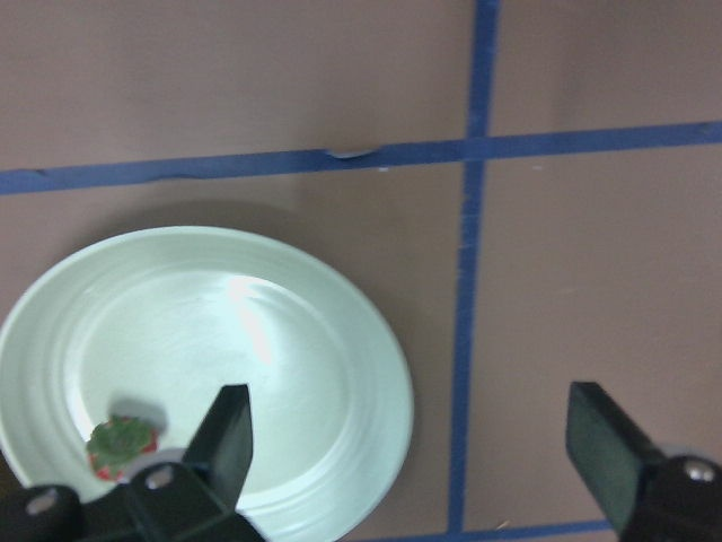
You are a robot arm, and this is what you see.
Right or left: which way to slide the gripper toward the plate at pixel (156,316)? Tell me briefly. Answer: The plate at pixel (156,316)? left.
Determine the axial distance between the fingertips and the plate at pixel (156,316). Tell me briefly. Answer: It's 0.085 m.
